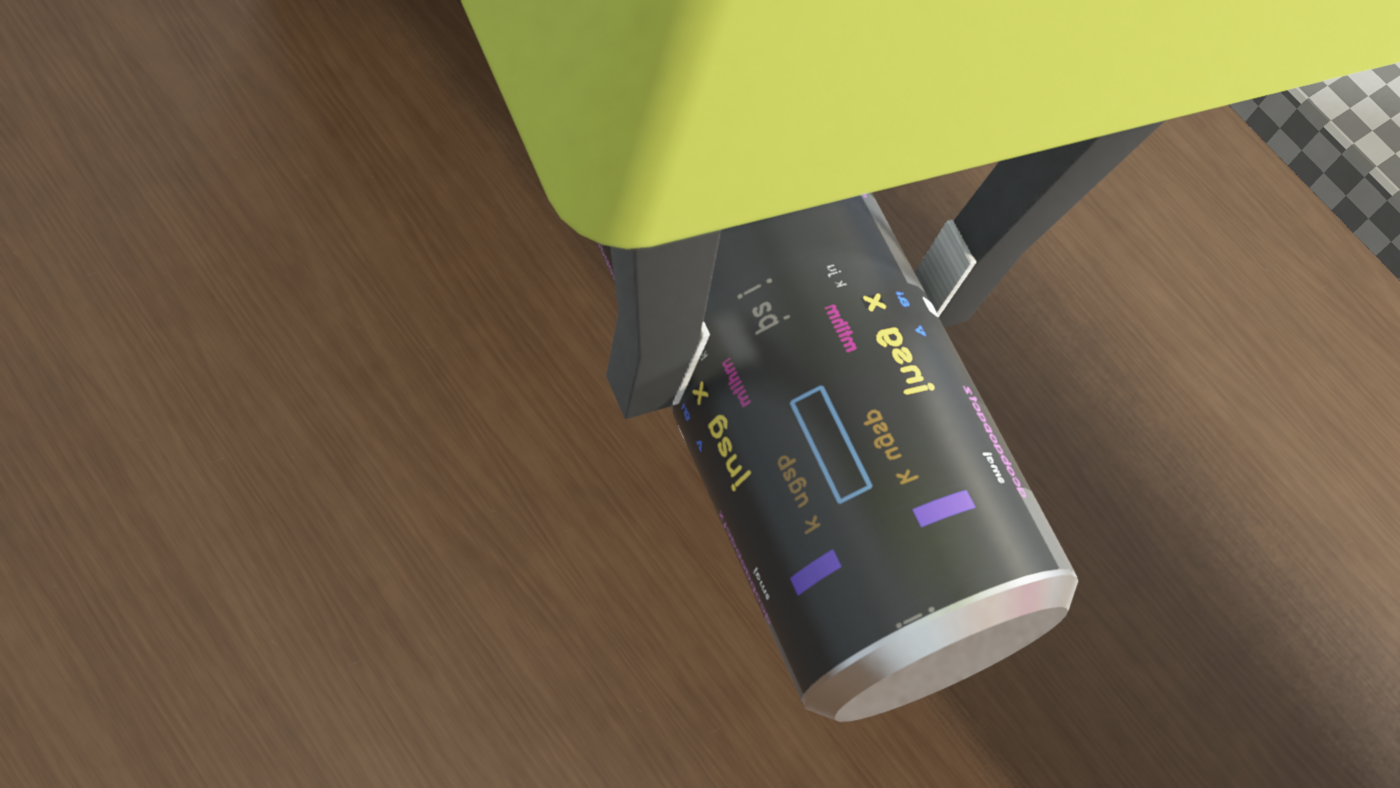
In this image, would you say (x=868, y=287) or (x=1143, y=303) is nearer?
(x=868, y=287)

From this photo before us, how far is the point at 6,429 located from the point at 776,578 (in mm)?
1071

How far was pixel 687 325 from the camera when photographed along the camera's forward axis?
255 millimetres

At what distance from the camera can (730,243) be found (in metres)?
0.28

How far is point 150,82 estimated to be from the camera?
4.466ft

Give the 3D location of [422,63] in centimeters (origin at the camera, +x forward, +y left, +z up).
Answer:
(143.4, 25.7, 30.6)

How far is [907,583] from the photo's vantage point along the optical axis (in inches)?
9.89

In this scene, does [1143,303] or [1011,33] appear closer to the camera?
[1011,33]

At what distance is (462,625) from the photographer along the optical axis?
1.19 m

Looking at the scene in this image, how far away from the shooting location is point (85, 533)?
116.4 centimetres

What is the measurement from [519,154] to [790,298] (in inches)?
46.10

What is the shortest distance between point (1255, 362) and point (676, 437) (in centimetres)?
58.1

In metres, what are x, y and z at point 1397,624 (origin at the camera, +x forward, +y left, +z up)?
(1.377, -0.620, -0.205)

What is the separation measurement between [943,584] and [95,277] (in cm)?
115.1

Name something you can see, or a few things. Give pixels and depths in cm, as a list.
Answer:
- can (860, 467): 25.9 cm

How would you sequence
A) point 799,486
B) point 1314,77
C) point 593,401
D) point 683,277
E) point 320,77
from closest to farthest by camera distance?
point 1314,77, point 683,277, point 799,486, point 593,401, point 320,77

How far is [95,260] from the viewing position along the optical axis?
1.27m

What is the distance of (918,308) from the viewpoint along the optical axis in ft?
0.91
